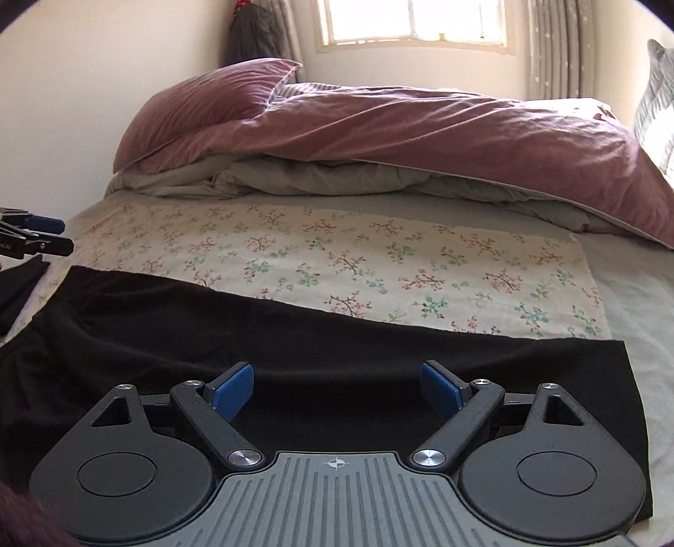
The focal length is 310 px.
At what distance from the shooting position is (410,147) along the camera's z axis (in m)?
0.511

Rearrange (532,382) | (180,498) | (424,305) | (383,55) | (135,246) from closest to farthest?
(180,498)
(532,382)
(424,305)
(135,246)
(383,55)

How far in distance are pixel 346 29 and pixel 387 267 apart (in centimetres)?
244.3

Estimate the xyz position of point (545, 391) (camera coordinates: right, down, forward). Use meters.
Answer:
(0.064, 0.031, 0.078)

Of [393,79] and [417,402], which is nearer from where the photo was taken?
[417,402]

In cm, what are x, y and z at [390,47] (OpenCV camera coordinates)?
(37.3, -177.8, 176.0)

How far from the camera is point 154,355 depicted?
31.9cm

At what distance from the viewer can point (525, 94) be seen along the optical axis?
5.155 ft

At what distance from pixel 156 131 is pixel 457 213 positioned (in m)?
0.878

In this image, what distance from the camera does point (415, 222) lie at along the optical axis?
517mm

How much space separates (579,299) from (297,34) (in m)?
2.626

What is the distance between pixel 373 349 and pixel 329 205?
1.166 feet

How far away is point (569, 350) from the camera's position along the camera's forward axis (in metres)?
0.273

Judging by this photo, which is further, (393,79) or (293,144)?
(393,79)

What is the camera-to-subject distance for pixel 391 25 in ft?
5.530

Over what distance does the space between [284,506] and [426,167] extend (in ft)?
1.862

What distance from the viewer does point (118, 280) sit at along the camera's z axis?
0.447 metres

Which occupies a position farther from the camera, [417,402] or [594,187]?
[594,187]

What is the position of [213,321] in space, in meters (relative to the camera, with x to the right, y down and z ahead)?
(-0.155, 0.038, 0.363)

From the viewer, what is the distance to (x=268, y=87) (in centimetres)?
70.4

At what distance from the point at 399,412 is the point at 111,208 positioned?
3.383ft

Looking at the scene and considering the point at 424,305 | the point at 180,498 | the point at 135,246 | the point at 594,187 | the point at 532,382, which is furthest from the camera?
the point at 135,246

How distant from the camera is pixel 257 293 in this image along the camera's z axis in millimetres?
404
